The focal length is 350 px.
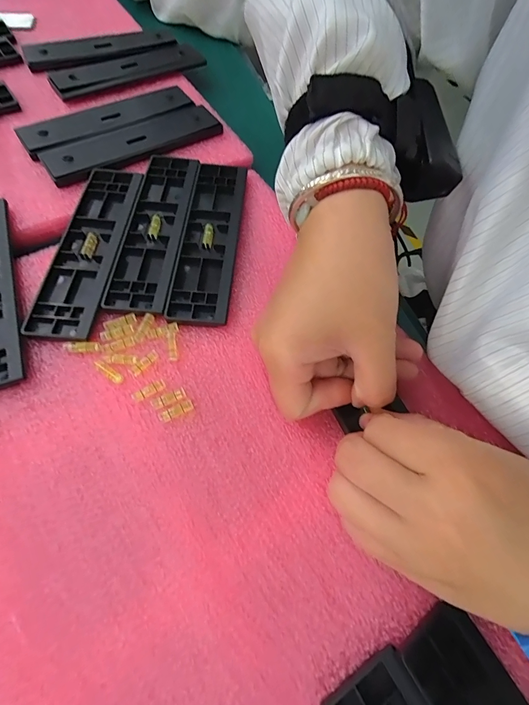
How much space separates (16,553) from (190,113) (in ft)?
1.22

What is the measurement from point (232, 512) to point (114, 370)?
11.3 centimetres

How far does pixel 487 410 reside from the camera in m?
0.18

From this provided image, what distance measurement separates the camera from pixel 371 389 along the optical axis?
0.18 metres

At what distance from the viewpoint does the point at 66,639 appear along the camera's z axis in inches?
6.64

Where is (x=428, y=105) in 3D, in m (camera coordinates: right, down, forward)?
(0.107, -0.161, 0.219)

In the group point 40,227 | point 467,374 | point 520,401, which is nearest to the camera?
point 520,401

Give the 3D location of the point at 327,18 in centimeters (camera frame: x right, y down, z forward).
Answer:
(3.4, -17.7, 18.0)

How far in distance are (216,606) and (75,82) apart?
459 mm

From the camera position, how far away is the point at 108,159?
0.30 metres

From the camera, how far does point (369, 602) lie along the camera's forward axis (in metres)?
0.18

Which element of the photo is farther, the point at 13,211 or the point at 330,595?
the point at 13,211

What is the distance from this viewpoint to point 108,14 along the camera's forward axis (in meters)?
0.53

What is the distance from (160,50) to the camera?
38.7cm

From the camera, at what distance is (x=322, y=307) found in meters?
0.17

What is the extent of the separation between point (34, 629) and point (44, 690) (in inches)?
0.96

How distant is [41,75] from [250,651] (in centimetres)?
52.5

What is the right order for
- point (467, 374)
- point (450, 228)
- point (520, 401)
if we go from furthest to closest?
point (450, 228), point (467, 374), point (520, 401)

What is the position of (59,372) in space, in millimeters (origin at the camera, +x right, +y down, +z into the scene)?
(-129, 12, 228)

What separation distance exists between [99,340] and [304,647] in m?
0.21

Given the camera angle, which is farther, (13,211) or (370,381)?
(13,211)

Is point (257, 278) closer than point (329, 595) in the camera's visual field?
No

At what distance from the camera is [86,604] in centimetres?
17.5
